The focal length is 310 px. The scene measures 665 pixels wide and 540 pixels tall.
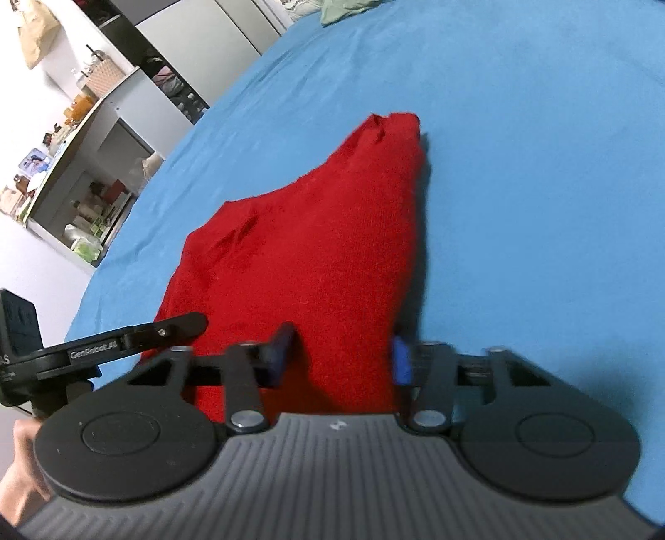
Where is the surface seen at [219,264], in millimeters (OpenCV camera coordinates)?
(-91, 2, 224)

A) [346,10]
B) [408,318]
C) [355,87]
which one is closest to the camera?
[408,318]

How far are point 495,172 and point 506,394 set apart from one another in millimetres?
144

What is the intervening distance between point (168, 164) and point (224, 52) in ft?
2.75

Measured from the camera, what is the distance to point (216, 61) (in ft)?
3.42

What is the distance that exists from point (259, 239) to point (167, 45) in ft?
3.95

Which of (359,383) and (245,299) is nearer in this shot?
(359,383)

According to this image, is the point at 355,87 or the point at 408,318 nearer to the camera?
the point at 408,318

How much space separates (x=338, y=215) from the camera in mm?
152

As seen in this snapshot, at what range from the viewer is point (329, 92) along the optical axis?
37.7 centimetres

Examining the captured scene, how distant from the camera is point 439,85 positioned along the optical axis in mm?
250

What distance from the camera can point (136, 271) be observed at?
0.38m

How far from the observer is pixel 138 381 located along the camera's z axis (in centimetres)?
6.8

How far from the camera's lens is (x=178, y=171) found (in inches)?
21.50

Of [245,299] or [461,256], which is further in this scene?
[245,299]

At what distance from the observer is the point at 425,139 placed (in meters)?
0.21

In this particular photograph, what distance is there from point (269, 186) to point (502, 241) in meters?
0.23

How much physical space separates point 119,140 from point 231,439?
4.399 ft

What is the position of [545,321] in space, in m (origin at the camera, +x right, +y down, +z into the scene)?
(0.087, 0.025, 0.106)

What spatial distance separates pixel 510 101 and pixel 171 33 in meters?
1.29

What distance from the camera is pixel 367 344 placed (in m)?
0.11

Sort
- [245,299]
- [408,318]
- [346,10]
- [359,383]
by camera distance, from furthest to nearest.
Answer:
[346,10] → [245,299] → [408,318] → [359,383]

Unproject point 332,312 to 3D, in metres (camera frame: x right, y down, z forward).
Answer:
(-0.002, 0.020, 0.122)
